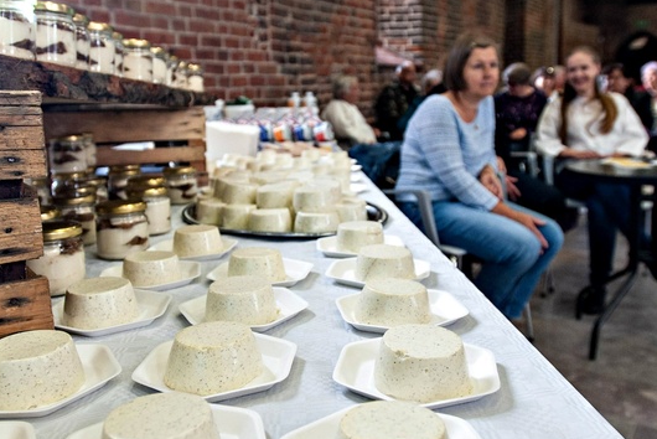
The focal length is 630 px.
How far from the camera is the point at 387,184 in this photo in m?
3.59

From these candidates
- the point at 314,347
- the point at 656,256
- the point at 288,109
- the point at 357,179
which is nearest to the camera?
the point at 314,347

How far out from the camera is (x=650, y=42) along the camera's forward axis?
596 inches

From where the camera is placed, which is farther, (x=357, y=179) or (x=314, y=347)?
(x=357, y=179)

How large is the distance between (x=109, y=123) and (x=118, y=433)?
1.84 meters

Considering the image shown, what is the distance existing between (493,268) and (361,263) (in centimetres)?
146

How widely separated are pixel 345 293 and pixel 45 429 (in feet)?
2.03

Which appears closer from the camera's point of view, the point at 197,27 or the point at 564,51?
the point at 197,27

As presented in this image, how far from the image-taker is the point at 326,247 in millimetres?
1547

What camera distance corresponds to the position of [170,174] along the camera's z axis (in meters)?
2.30

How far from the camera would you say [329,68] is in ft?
20.1

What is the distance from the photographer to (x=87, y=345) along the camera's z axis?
0.95 m

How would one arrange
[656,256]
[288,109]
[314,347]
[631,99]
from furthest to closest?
[631,99]
[288,109]
[656,256]
[314,347]

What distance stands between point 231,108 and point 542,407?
3690mm

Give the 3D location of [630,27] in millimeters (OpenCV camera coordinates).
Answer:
(7365, -4666, 15332)

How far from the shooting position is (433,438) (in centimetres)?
61

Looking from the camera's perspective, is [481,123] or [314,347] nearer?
[314,347]

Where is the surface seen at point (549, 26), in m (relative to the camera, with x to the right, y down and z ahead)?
(4.49, -3.90, 12.77)

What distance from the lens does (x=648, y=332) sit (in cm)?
318

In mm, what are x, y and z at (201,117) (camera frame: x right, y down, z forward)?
(-490, -394, 2453)

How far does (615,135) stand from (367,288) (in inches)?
139

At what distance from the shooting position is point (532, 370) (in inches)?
34.6

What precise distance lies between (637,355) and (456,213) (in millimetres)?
1156
